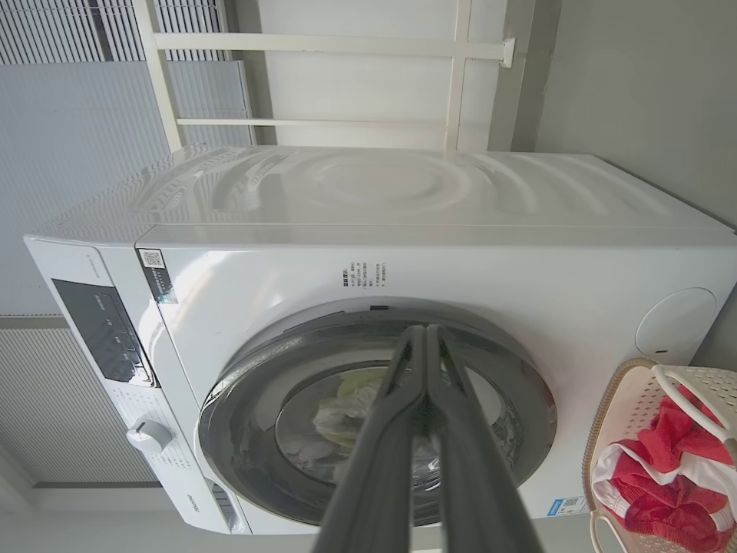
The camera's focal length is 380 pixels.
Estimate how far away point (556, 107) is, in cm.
85.7
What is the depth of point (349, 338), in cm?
38.1
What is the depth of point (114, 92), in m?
0.926
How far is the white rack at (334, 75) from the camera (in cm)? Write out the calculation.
Real size ≈ 75.1 cm
Edges: (150, 75), (464, 75)
Size in pixels = 464 - 150 = 314 px
Distance from the camera = focal length * real size / size in pixels = 380 * 75.1 / 314 = 90.9 cm
